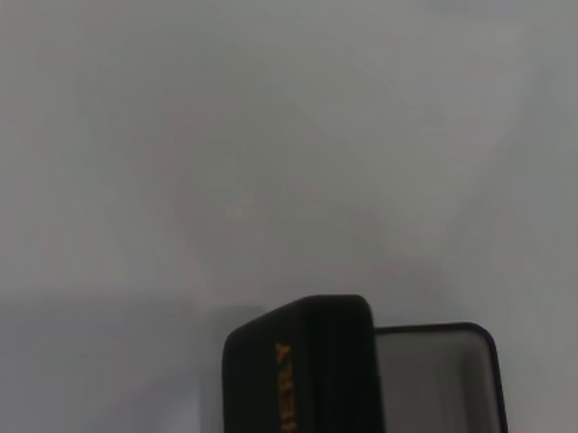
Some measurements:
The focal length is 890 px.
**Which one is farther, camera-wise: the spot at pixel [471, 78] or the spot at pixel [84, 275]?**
That's the spot at pixel [471, 78].

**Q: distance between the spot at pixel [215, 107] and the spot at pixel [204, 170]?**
It's about 2.4 centimeters.

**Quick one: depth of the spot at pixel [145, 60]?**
30.8 centimeters or so.

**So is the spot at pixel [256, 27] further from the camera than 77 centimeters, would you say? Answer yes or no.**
no

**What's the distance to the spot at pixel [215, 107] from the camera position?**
I'd say 30.8 centimeters.

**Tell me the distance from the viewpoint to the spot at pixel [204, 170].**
30.1 centimeters, roughly.

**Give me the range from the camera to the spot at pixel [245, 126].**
The spot at pixel [245, 126] sits about 30.8 centimeters away.

